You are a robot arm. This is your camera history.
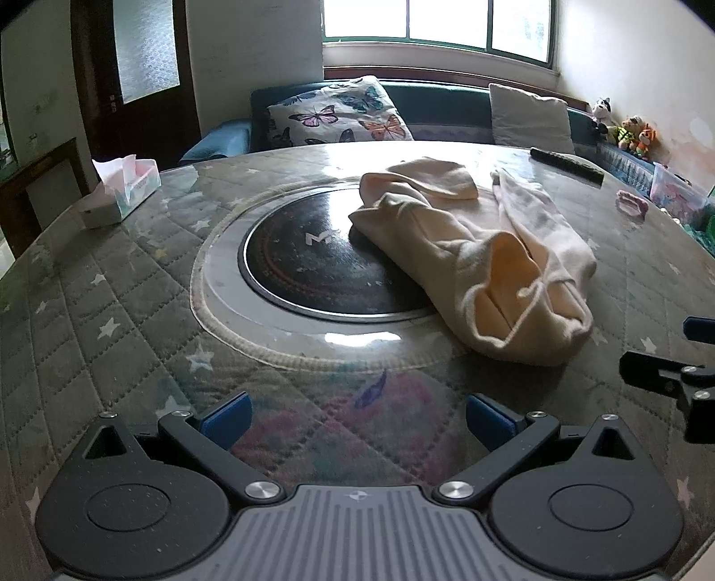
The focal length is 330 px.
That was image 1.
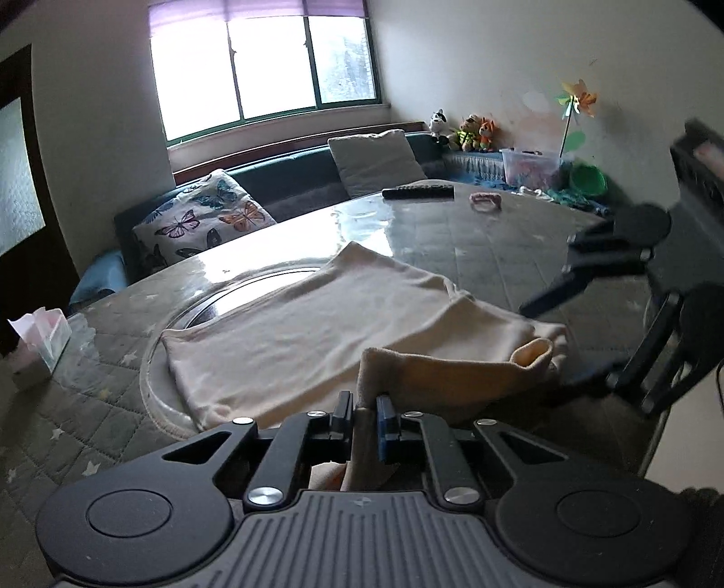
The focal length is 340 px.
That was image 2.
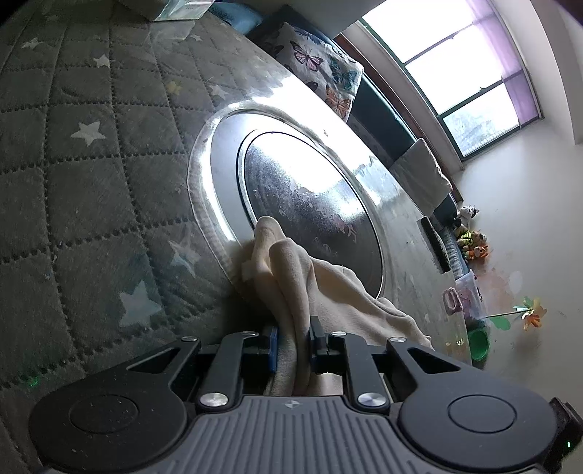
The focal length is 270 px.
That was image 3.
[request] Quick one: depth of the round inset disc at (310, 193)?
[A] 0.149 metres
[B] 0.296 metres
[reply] B
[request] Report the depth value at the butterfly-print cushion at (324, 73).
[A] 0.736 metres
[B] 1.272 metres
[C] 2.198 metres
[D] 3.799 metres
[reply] B
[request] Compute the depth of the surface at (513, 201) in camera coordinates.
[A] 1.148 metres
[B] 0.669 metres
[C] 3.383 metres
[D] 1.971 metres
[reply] D
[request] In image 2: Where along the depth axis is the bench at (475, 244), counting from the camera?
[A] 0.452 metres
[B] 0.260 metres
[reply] A
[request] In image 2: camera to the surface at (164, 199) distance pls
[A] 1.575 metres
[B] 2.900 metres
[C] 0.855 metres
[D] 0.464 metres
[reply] A
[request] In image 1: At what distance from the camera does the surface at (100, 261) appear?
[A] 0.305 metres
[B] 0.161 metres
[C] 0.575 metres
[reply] A
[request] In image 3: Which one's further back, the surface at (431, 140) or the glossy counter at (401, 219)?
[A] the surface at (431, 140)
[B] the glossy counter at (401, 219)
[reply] A
